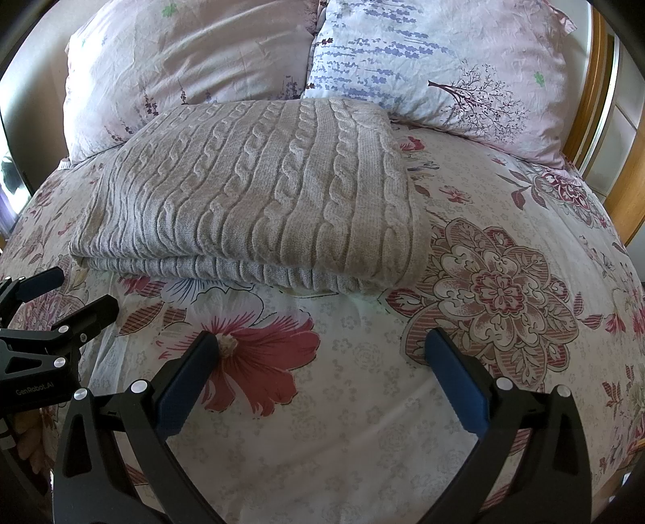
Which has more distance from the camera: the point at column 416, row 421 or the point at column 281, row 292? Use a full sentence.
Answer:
Given the point at column 281, row 292 and the point at column 416, row 421, the farther one from the lens is the point at column 281, row 292.
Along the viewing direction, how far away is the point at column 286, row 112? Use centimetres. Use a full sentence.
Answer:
From where the picture was taken, the point at column 286, row 112 is about 17.2 centimetres away.
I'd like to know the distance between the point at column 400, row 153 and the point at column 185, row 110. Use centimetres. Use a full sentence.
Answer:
The straight-line distance between the point at column 400, row 153 and the point at column 185, row 110 is 20.6 centimetres.
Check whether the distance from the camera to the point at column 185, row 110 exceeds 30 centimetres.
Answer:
no
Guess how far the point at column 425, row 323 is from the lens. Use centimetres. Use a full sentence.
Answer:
Judging by eye, the point at column 425, row 323 is 11.5 centimetres from the camera.
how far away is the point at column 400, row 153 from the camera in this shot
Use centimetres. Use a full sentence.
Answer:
Judging by eye, the point at column 400, row 153 is 12.9 centimetres from the camera.
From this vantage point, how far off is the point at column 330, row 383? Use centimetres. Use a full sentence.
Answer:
From the viewpoint of this photo, the point at column 330, row 383 is 9.8 centimetres away.
